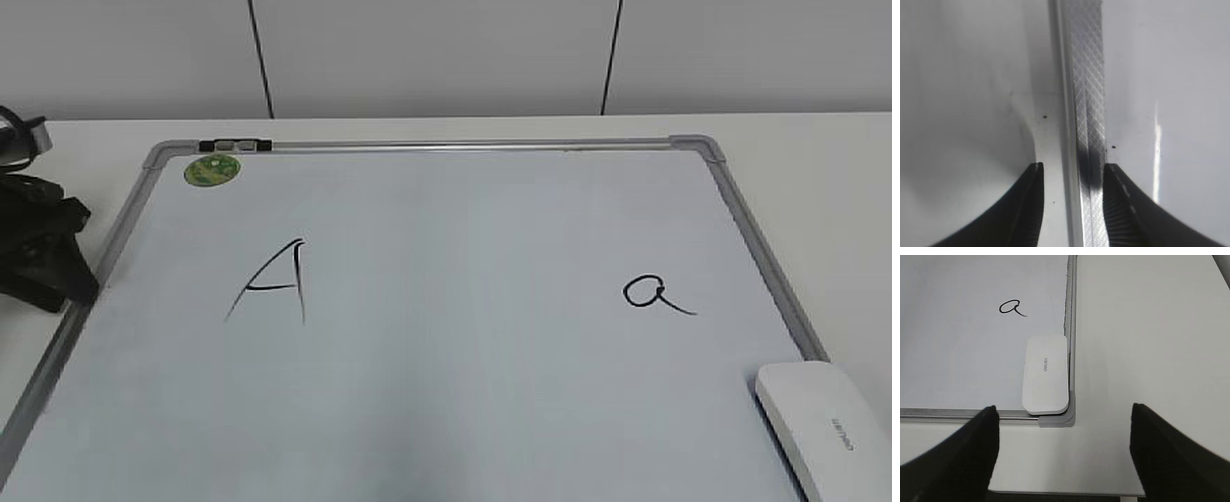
**How far is the eraser at x=1047, y=373 beyond where the jaws currently end, along the gripper axis? No need to be exact.**
~214 mm.

**By how much, and which way, is the eraser at x=1047, y=373 off to the side of the gripper? No need to be exact.**
Left by 19 mm.

